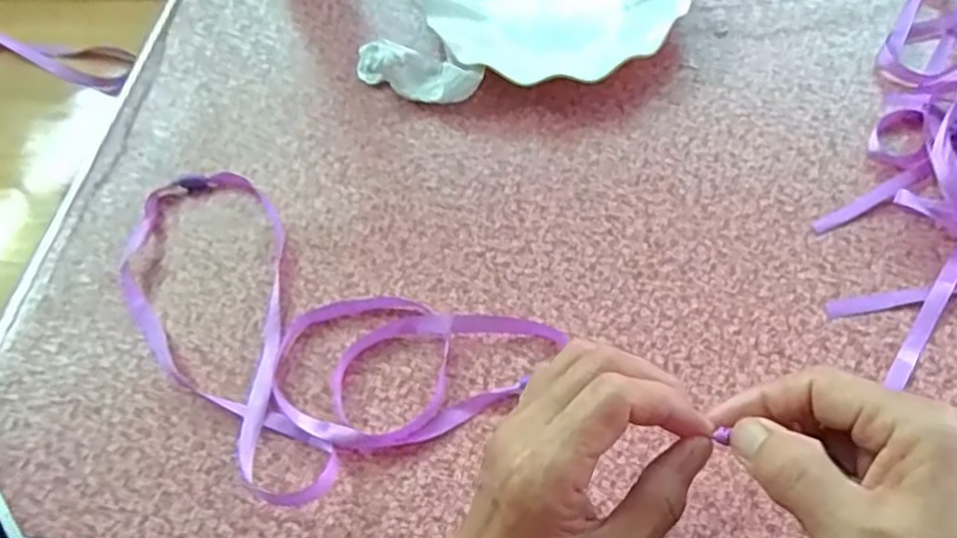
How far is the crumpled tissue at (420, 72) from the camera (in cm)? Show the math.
Opposite edges: (358, 57), (476, 92)
Actual size ≈ 8.6 cm
Size in pixels = sqrt((476 - 358)^2 + (92 - 57)^2) = 123 px
Focal length ≈ 690 px
Distance from the camera = focal length * actual size / size in pixels = 690 * 8.6 / 123 = 48.2 cm
